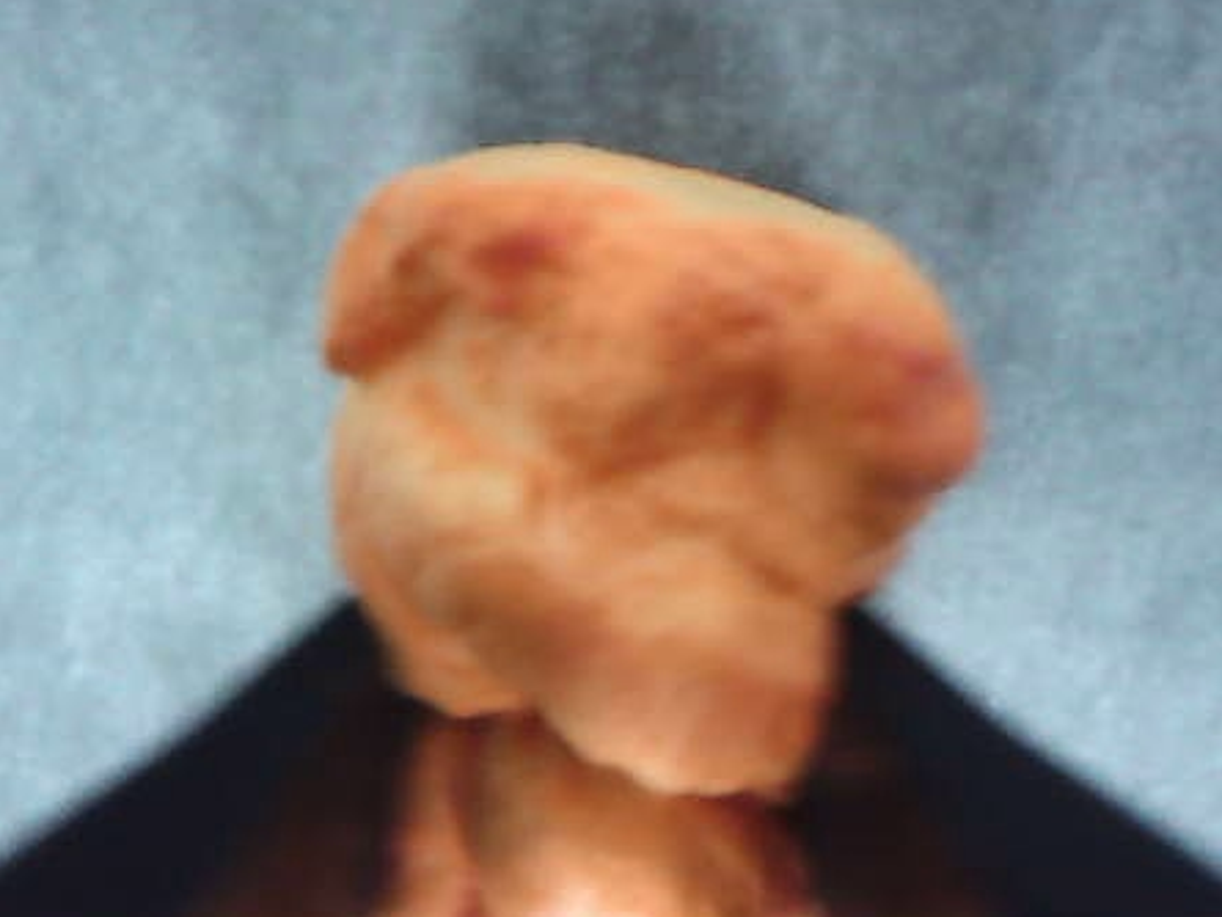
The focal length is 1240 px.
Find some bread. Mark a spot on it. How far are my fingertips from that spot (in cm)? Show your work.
Where the fingertips would meet: at (598, 589), depth: about 12.3 cm
Bread: at (661, 403), depth: about 8.7 cm
Forward = object depth - fingertip depth = 8.7 - 12.3 = -3.6 cm
Right of the fingertips: about 0.4 cm
Down from the fingertips: about -2.2 cm
Distance = sqrt(forward^2 + right^2 + down^2) = sqrt((-3.6)^2 + 0.4^2 + (-2.2)^2) = 4.2 cm
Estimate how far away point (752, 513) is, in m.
0.09
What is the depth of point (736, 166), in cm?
12.8
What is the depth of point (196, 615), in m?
0.15
